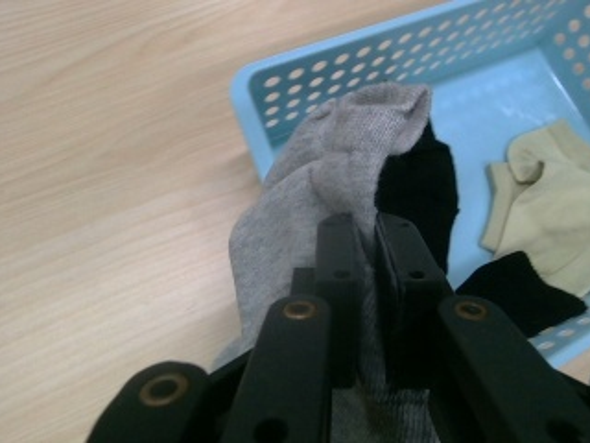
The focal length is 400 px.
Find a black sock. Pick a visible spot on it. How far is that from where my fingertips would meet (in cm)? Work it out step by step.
Where the fingertips would meet: pixel (358, 248), depth ≈ 11.4 cm
Black sock: pixel (504, 281), depth ≈ 27.6 cm
Forward = object depth - fingertip depth = 27.6 - 11.4 = 16.2 cm
Right of the fingertips ≈ 11.4 cm
Down from the fingertips ≈ 3.4 cm
Total distance = √(forward² + right² + down²) = √(16.2² + 11.4² + 3.4²) = 20.1 cm
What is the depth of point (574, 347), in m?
0.204
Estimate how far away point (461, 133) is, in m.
0.317
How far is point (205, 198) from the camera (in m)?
0.275
